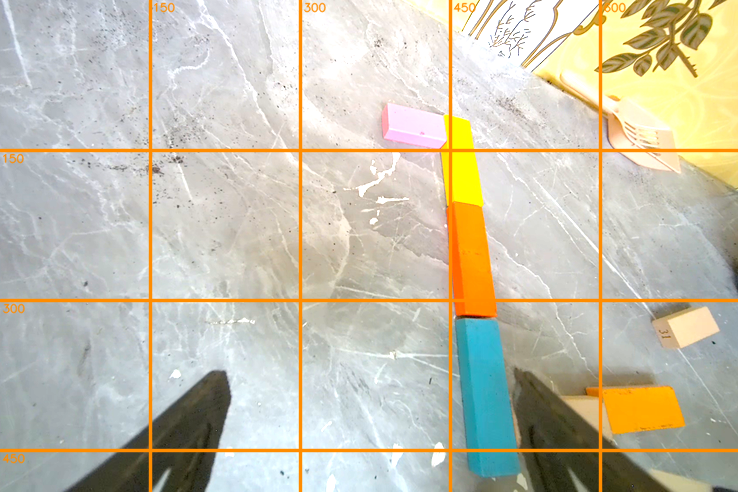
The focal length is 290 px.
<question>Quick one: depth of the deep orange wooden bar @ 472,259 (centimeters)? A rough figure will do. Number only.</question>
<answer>24</answer>
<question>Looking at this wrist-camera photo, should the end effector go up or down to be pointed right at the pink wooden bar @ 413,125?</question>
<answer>up</answer>
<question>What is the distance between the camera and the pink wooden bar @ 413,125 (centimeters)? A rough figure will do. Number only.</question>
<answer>27</answer>
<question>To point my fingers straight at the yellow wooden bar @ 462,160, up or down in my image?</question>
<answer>up</answer>
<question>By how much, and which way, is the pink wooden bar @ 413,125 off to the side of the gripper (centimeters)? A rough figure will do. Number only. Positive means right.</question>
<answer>4</answer>
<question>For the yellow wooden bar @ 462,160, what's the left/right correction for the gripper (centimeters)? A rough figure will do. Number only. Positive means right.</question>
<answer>9</answer>
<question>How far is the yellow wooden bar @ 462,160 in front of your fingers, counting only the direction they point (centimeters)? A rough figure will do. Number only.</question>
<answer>21</answer>
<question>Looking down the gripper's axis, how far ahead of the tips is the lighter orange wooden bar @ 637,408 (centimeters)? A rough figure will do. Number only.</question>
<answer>8</answer>
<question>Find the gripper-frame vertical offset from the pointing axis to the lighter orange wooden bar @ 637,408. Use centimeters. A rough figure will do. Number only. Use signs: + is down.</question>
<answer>14</answer>
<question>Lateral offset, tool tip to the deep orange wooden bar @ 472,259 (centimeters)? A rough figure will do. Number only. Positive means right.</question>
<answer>9</answer>
